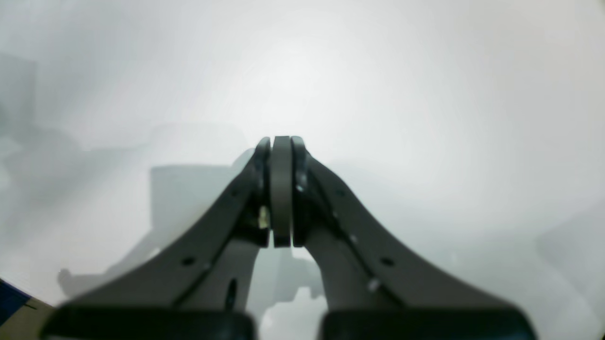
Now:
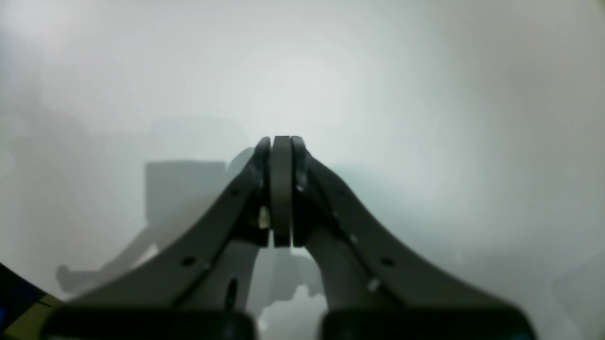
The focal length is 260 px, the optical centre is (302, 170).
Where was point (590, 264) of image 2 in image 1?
[568, 220]
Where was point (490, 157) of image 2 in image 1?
[454, 116]
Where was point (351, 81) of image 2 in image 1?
[298, 45]
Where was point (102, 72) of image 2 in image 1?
[31, 53]
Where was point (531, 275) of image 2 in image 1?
[508, 234]
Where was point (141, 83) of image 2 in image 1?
[74, 62]
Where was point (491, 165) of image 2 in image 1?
[456, 124]
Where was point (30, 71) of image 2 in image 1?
out of view
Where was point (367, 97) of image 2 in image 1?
[317, 60]
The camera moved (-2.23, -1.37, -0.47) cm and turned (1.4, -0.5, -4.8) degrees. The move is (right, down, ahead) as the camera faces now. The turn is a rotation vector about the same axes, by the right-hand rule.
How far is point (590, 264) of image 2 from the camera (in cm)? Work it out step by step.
Same point in image 1: (568, 220)
Lens distortion: too large to triangulate
Depth by eye ≈ 19.5 cm
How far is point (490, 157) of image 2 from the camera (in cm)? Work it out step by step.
Same point in image 1: (454, 116)
Lens distortion: small
With the camera's turn undone = (454, 116) rotated by (-1.4, 0.5, 4.8) degrees = (460, 135)
Disparity in x = 460 − 490 = -30 px
Pixels from centre = 460 − 302 = 158 px
Depth = (focal length × move right − pixels from centre × move ahead) ÷ disparity = (260 × (-2.23) − 158 × (-0.47)) ÷ (-30) = (-579.8 − (-74.26)) ÷ (-30) = -505.54 ÷ (-30) = 16.9 cm
